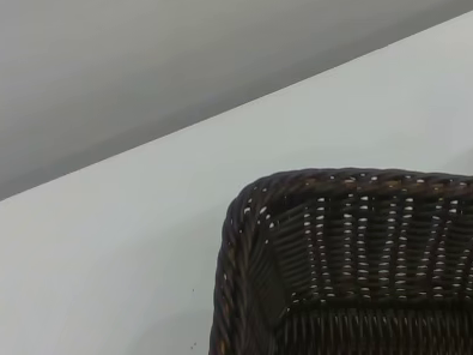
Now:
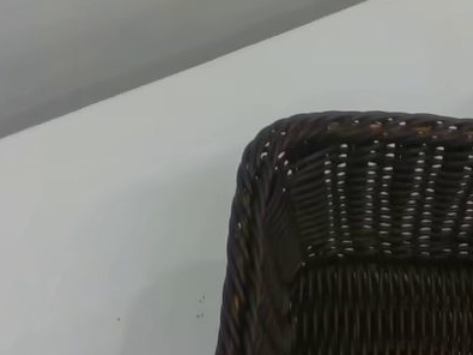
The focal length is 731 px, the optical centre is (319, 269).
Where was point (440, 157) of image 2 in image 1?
[410, 208]
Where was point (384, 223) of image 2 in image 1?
[363, 270]
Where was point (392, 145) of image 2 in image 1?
[365, 198]
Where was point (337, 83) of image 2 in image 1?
[317, 139]
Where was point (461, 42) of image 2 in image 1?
[433, 99]
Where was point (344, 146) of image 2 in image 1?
[321, 200]
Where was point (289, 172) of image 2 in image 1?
[271, 225]
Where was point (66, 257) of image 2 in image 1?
[63, 309]
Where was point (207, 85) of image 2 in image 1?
[196, 144]
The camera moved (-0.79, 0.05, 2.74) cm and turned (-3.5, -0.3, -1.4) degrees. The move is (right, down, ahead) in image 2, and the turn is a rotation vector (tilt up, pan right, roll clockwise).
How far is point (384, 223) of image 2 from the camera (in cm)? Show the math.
Same point in image 1: (363, 270)
Lens distortion: small
With the camera's turn undone = (363, 270) rotated by (3.5, 0.3, 1.4) degrees = (367, 226)
Parallax in x = 367 - 384 = -17 px
Pixels from centre = 367 - 319 = 48 px
Depth = (focal length · move right - pixels from centre · move ahead) / parallax = (731 · (-0.79) - 48 · 2.74) / (-17) = (-577.49 - 131.52) / (-17) = -709.01 / (-17) = 41.7 cm
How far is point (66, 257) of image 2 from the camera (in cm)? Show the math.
Same point in image 1: (63, 309)
Lens distortion: small
With the camera's turn undone = (63, 309) rotated by (3.5, 0.3, 1.4) degrees = (67, 258)
Parallax in x = 67 - 66 = 1 px, too small to triangulate
Depth by eye ≈ 45.1 cm
